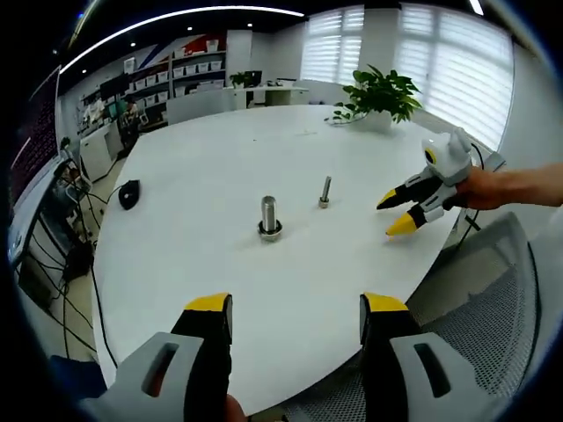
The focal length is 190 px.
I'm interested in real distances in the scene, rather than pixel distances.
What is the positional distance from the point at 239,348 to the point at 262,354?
2.6 centimetres

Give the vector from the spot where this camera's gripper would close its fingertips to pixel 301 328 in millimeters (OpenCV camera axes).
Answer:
(9, 71, 69)

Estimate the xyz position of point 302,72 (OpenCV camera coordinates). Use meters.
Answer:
(0.254, -3.170, 3.250)

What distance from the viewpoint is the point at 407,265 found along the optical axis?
0.824ft

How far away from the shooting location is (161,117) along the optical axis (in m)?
3.099

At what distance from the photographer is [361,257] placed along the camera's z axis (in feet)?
0.865

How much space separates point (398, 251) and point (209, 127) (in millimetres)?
837

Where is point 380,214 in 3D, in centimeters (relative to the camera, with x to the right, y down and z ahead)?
(17.8, -0.2, 34.0)

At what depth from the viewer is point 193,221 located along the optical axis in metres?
0.295

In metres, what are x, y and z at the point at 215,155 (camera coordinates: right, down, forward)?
(-0.218, -0.175, 0.494)

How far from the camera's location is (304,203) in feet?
1.142

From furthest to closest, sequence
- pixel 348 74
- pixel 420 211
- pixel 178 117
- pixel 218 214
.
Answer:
pixel 348 74
pixel 178 117
pixel 218 214
pixel 420 211

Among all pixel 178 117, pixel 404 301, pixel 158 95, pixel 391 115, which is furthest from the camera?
pixel 158 95

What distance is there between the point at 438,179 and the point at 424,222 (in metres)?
0.083

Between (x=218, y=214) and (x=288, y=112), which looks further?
(x=288, y=112)

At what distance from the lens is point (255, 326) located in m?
0.182

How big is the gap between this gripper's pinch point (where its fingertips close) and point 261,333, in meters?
0.103

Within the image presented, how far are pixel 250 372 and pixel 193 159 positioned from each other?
525 millimetres

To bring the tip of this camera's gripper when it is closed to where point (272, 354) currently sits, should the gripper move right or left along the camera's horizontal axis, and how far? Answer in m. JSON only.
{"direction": "left", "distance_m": 0.023}

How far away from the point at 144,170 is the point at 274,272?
20.48 inches

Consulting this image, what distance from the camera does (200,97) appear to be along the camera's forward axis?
2.846ft

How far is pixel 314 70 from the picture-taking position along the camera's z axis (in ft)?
9.743

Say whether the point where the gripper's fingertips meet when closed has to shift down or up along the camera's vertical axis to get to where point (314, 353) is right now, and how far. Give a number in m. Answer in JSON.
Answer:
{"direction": "down", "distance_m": 0.093}

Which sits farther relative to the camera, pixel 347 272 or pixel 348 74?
pixel 348 74

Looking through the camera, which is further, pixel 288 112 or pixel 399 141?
pixel 288 112

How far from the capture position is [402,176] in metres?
0.477

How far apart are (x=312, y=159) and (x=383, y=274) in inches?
13.99
